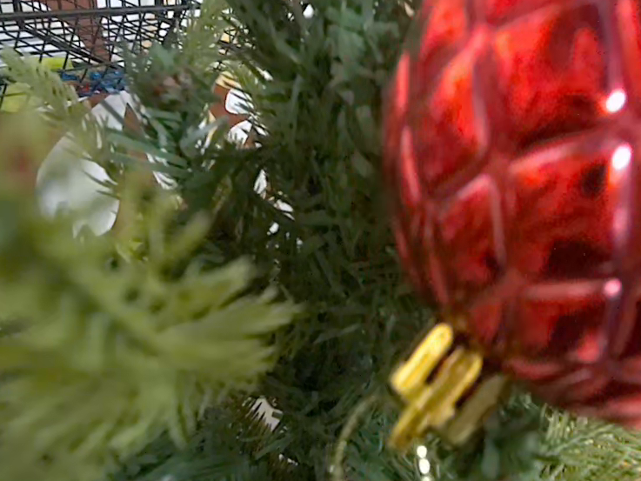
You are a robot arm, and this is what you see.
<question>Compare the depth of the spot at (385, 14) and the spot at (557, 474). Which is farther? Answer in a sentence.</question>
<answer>I'd go with the spot at (557, 474).</answer>
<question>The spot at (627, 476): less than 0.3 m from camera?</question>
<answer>Yes</answer>
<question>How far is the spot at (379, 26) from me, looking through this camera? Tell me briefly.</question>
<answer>0.105 m.</answer>
